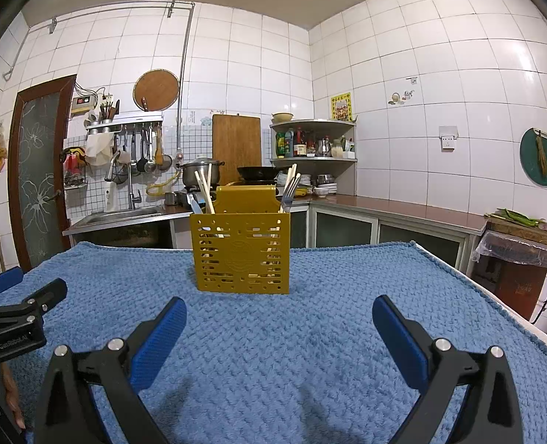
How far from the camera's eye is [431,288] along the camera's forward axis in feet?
1.06

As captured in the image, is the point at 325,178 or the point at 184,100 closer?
the point at 184,100

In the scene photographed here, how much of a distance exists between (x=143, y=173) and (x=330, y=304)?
156.7 centimetres

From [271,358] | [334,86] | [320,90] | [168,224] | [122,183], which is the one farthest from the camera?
[320,90]

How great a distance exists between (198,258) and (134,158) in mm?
1430

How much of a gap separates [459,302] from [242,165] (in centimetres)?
177.0

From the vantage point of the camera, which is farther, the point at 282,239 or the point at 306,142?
the point at 306,142

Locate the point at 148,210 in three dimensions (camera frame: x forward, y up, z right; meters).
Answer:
(1.250, 0.075, -0.774)

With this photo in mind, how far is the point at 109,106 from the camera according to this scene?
3.697 feet

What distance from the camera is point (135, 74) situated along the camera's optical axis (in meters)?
1.23

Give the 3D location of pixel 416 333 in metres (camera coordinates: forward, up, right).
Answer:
(0.066, -0.042, 0.054)

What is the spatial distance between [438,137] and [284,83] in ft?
4.88

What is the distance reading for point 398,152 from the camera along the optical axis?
146.5 cm

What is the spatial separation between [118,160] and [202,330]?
1346 mm

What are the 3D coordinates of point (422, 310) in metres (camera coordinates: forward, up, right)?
(0.266, -0.130, 0.223)

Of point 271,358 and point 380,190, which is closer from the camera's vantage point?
point 271,358

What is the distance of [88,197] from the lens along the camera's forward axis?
4.061 feet

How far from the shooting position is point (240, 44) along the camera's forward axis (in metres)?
1.61

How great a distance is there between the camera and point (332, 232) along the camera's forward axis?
141.5cm

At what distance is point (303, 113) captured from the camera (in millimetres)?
2105

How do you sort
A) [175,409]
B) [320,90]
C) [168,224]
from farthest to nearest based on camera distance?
[320,90], [168,224], [175,409]

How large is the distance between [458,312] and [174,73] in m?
2.06

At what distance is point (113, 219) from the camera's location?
0.97 m
